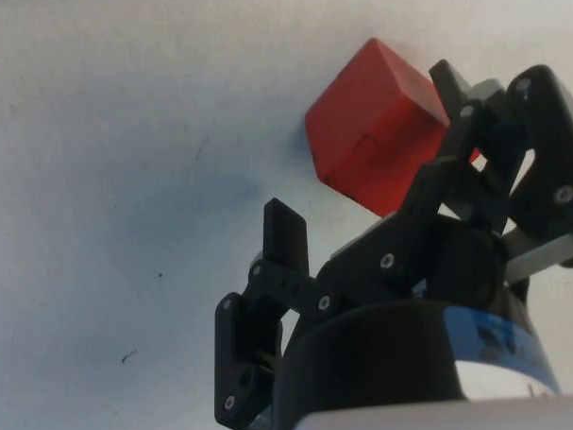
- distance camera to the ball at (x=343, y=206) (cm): not in the image
